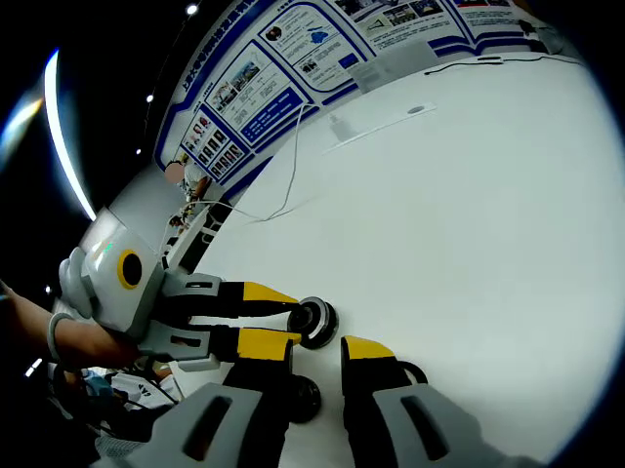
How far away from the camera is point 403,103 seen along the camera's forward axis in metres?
0.402

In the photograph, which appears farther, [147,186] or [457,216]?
[147,186]

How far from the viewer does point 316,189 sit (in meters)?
0.364

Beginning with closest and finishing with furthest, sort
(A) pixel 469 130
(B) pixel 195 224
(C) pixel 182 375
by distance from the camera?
(A) pixel 469 130
(C) pixel 182 375
(B) pixel 195 224

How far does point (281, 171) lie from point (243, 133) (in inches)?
90.83

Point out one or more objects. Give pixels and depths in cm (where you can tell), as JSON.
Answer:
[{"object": "loose black rubber ring", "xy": [415, 370]}, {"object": "held wheel", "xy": [314, 320], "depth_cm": 15.2}]

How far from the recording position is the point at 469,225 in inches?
5.26

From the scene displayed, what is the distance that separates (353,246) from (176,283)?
0.577ft

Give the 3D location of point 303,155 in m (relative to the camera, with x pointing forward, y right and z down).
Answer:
(0.598, -0.040, -0.265)

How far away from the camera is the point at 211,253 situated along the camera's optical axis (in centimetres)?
57.8

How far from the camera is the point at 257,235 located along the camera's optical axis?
403mm

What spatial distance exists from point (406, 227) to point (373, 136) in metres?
0.284

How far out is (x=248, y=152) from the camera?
2645 millimetres

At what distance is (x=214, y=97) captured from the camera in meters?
1.952

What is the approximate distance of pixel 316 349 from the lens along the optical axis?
156 mm

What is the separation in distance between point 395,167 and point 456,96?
27.8 cm

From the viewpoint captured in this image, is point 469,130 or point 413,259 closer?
point 413,259

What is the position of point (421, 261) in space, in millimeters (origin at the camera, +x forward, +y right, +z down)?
(147, 82, 16)
